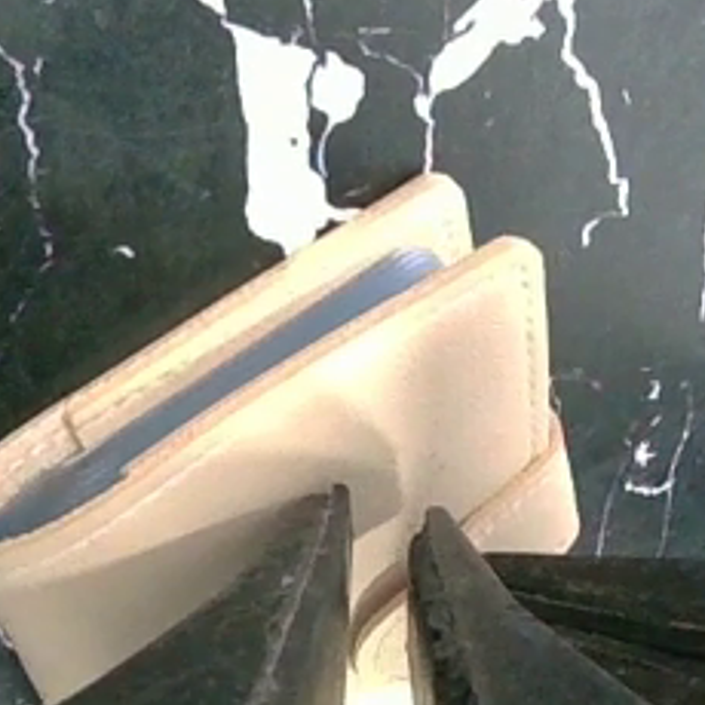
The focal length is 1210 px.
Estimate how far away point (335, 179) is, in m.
0.145
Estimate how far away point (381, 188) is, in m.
0.150
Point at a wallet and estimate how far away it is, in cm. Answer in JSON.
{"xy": [378, 366], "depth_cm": 13.8}
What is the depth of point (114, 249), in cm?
12.9
